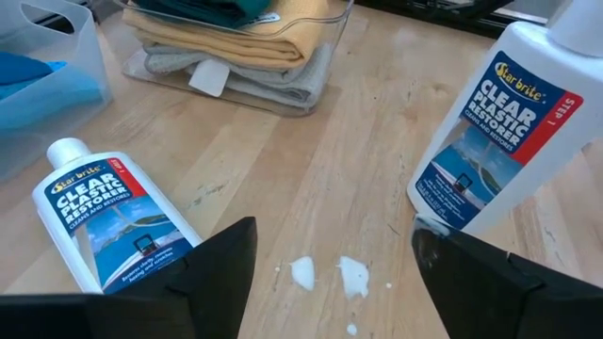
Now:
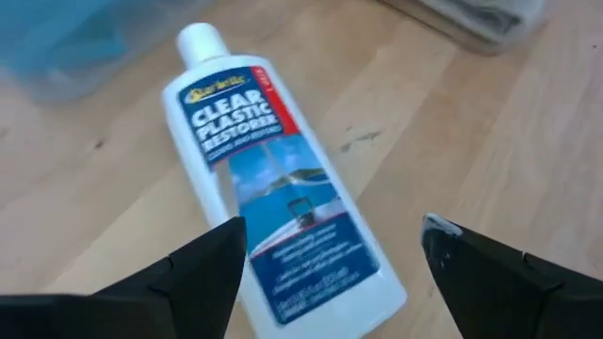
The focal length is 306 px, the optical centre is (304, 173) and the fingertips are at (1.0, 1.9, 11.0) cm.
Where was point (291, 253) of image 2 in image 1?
[136, 273]
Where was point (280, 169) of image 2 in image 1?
[127, 221]
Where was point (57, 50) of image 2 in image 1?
out of view
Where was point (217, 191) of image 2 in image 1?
[76, 248]
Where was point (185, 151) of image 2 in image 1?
[51, 228]
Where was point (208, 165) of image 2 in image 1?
[70, 232]
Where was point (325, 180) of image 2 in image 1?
[166, 221]
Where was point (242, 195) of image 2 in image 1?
[96, 245]
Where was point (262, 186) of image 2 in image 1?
[112, 235]
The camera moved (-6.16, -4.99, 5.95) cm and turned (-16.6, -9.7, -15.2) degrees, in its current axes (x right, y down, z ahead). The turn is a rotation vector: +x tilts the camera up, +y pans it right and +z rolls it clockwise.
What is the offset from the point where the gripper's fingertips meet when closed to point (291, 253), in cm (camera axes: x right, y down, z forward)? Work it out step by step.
Same point in image 1: (136, 273)
Lens distortion: small
Without the rotation = (136, 273) rotated by (16.6, 9.7, 15.2) degrees = (195, 142)
Shift in y = 142 - 253 = -111 px
Pixels from centre = 142 - 173 = -31 px
Depth = (focal length * move down - pixels from centre * move ahead) / shift = (306 * (-4.99) - (-31) * 5.95) / (-111) = (-1526.94 - (-184.45)) / (-111) = -1342.49 / (-111) = 12.1 cm
Right of the camera = (x - centre x) * depth / focal length = (291 - 304) * 12.1 / 306 = -0.5 cm
Down from the camera = (y - centre y) * depth / focal length = (253 - 173) * 12.1 / 306 = 3.2 cm
From the fingertips = (right, down, depth) - fingertips = (-0.5, 3.2, 12.1) - (1.0, 1.9, 11.0) = (-1.5, 1.3, 1.1) cm
Is that point where the fingertips would close? maybe
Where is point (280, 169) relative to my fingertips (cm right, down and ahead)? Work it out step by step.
Same point in image 1: (127, 221)
Lens distortion: small
Without the rotation = (127, 221) rotated by (16.6, 9.7, 15.2) degrees = (193, 94)
Shift in x = 193 - 280 = -87 px
Pixels from centre = 193 - 304 = -111 px
Depth = (focal length * move right - pixels from centre * move ahead) / shift = (306 * (-6.16) - (-111) * 5.95) / (-87) = (-1884.96 - (-660.45)) / (-87) = -1224.51 / (-87) = 14.1 cm
Right of the camera = (x - centre x) * depth / focal length = (280 - 304) * 14.1 / 306 = -1.1 cm
Down from the camera = (y - centre y) * depth / focal length = (169 - 173) * 14.1 / 306 = -0.2 cm
From the fingertips = (right, down, depth) - fingertips = (-1.1, -0.2, 14.1) - (1.0, 1.9, 11.0) = (-2.1, -2.1, 3.1) cm
Is that point where the fingertips would close? no
